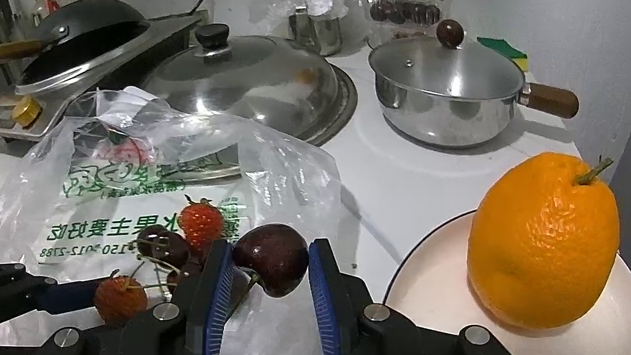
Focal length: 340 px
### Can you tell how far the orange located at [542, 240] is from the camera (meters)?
0.107 meters

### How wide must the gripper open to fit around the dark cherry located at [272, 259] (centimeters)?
2.7 centimeters

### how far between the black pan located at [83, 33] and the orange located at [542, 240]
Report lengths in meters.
0.656 meters

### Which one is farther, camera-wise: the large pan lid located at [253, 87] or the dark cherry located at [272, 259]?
The large pan lid

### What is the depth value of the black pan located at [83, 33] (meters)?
0.506 meters

